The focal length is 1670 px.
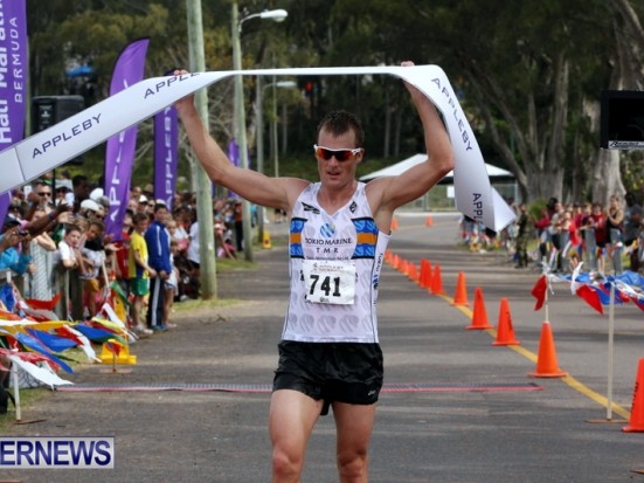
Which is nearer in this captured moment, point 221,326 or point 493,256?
point 221,326

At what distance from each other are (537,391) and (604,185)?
113ft

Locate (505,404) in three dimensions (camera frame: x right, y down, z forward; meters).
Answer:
(1.51, 1.34, 13.75)

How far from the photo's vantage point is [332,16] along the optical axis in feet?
192

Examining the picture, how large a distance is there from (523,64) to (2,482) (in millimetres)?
45140

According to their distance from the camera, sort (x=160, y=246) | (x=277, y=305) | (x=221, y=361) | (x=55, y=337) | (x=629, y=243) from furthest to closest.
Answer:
1. (x=629, y=243)
2. (x=277, y=305)
3. (x=160, y=246)
4. (x=221, y=361)
5. (x=55, y=337)

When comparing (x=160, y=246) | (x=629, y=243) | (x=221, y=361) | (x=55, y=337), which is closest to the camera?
(x=55, y=337)

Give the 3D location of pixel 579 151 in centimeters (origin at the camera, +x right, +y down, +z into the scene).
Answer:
(869, -304, 5627)

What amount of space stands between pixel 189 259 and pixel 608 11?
54.2 ft

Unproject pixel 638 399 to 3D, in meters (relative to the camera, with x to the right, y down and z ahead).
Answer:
(2.27, 1.13, 11.95)

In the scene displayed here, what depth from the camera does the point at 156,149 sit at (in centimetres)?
2833

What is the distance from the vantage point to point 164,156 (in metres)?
28.3

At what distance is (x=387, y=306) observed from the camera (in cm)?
2661

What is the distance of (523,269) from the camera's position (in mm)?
41491

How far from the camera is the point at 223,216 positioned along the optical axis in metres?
49.6

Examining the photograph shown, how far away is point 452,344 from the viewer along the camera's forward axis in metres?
19.6

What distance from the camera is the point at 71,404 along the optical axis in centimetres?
1392

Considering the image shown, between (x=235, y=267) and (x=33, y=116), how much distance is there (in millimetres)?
21866

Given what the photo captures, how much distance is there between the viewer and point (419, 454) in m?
11.1

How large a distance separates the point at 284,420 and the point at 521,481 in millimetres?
3381

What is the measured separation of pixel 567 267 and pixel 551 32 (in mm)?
9527

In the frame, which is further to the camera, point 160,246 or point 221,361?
point 160,246

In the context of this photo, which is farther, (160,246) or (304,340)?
(160,246)
